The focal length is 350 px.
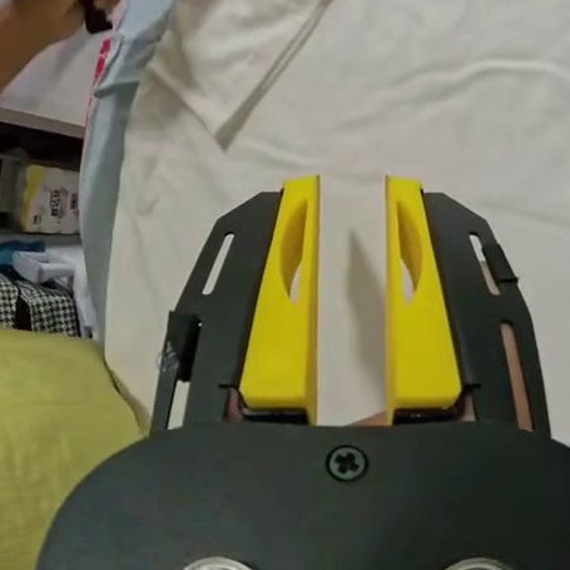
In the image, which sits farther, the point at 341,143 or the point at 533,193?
the point at 341,143

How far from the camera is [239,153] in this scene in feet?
0.928

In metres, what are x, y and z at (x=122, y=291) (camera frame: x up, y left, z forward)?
(-0.014, 0.190, 0.396)

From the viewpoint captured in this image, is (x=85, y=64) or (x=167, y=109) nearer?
(x=167, y=109)

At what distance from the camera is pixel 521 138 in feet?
0.556

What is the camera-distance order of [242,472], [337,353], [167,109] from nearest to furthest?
[242,472] → [337,353] → [167,109]

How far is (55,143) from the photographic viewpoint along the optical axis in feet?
4.565

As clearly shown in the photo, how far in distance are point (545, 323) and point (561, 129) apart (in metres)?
0.125

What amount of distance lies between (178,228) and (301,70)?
0.606 feet

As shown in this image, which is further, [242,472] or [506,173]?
[506,173]

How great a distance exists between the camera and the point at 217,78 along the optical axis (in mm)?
287

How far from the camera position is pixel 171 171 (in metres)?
0.329

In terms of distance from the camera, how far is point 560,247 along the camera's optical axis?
0.169m

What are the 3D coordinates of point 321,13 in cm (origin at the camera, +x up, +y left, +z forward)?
(21.8, -2.1, 22.6)

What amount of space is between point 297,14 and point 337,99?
9.5 cm

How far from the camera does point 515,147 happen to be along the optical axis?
0.173 metres

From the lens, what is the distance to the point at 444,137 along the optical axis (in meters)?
0.196

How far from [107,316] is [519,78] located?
48.7 centimetres

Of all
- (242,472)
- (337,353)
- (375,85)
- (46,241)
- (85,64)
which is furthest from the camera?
(85,64)

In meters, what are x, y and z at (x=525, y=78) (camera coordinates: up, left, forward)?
(0.126, -0.151, 0.159)

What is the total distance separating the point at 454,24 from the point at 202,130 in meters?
0.236

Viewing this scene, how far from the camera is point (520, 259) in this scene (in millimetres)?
184

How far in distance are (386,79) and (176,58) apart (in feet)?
0.771
